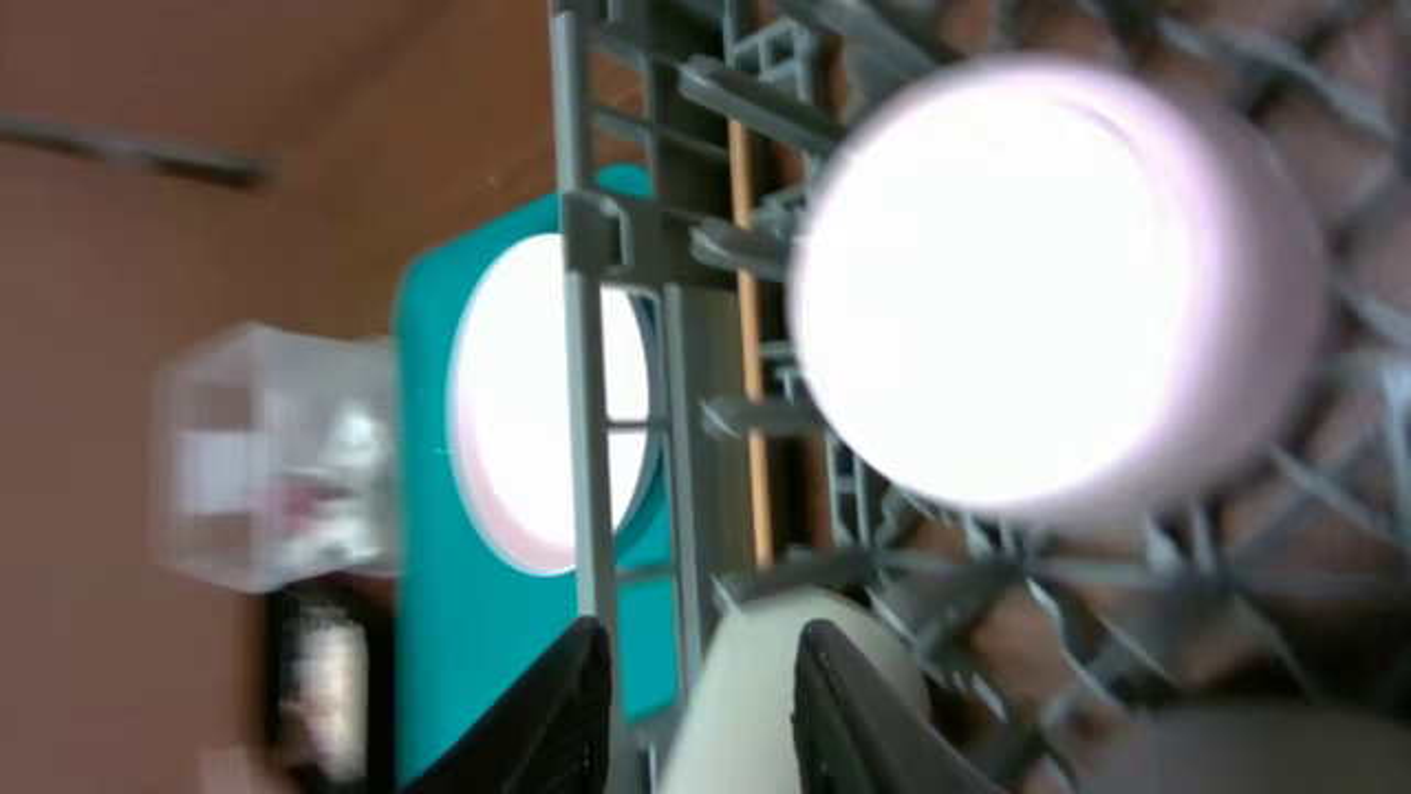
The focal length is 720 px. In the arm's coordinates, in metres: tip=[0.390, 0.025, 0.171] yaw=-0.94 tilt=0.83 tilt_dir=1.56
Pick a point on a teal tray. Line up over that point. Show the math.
Teal tray: pixel (481, 614)
Spot straight below the gripper: (1057, 523)
Gap right in the image ~ -0.360 m
Gap up in the image ~ -0.098 m
Image right, in the arm's axes = (cos(yaw), sin(yaw)) = (cos(-0.94), sin(-0.94)) = (0.590, -0.808)
Image up, in the arm's axes = (-sin(yaw), cos(yaw)) = (0.808, 0.590)
Move = gap right * image right + gap up * image up = -0.360 * (0.590, -0.808) + (-0.098) * (0.808, 0.590) = (-0.292, 0.233) m
Goal = tip + move = (0.390, 0.025) + (-0.292, 0.233) = (0.098, 0.258) m
Length of the move = sqrt((-0.292)**2 + 0.233**2) = 0.374 m
Lined up before moving (within 0.02 m)? 0.374 >= 0.02, so no
